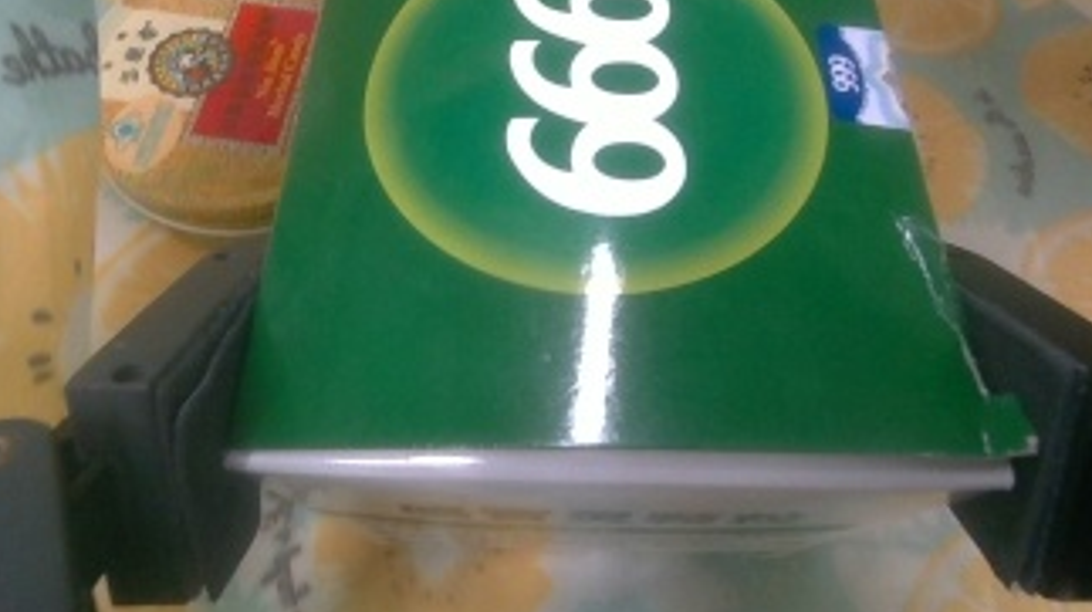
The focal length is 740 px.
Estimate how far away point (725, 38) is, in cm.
8.1
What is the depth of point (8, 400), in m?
0.15
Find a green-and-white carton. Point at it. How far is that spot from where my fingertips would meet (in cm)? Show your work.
Where the fingertips would meet: at (573, 275), depth ≈ 11.4 cm
Green-and-white carton: at (606, 329), depth ≈ 6.6 cm
Ahead = object depth - fingertip depth = 6.6 - 11.4 = -4.8 cm
Right of the fingertips ≈ -0.1 cm
Down from the fingertips ≈ 0.2 cm
Total distance = √(ahead² + right² + down²) = √((-4.8)² + (-0.1)² + 0.2²) = 4.8 cm
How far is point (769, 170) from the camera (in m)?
0.07
